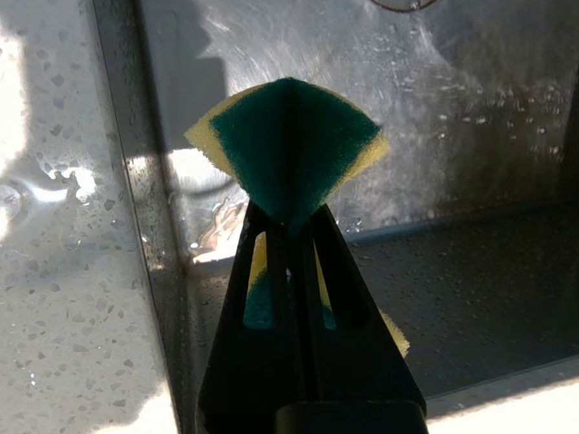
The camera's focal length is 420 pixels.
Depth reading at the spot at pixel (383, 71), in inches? 15.9
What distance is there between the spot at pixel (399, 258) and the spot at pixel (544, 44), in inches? 10.8
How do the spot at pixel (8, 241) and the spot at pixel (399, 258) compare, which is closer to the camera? spot at pixel (8, 241)
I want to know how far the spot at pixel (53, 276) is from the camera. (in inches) 5.7
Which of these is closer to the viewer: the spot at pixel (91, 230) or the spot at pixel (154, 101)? spot at pixel (91, 230)
